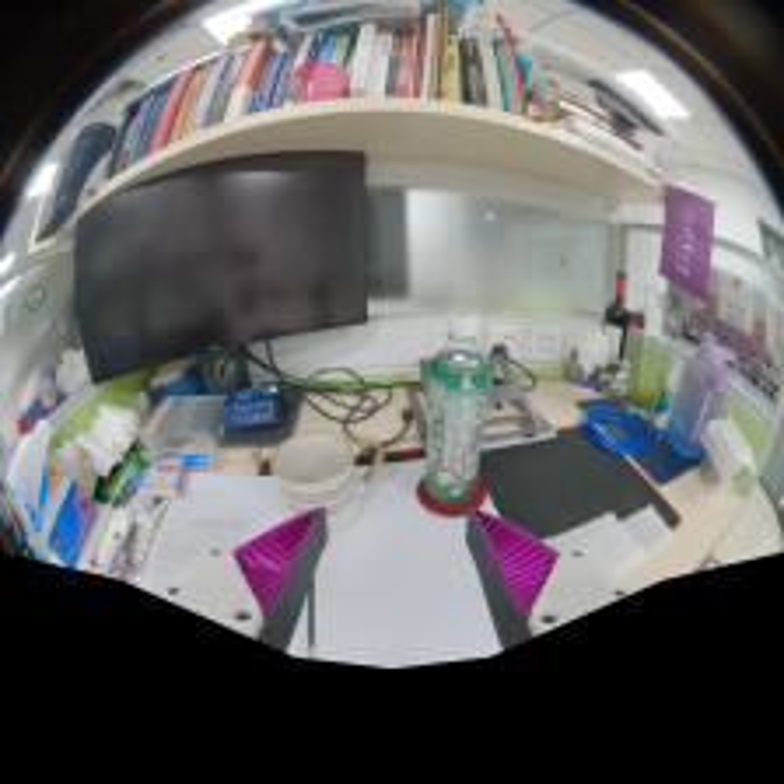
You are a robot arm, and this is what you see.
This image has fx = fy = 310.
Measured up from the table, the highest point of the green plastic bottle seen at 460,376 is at 21 centimeters.
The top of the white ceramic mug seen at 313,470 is 9 centimeters above the table.
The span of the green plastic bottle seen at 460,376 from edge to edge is 5 centimeters.
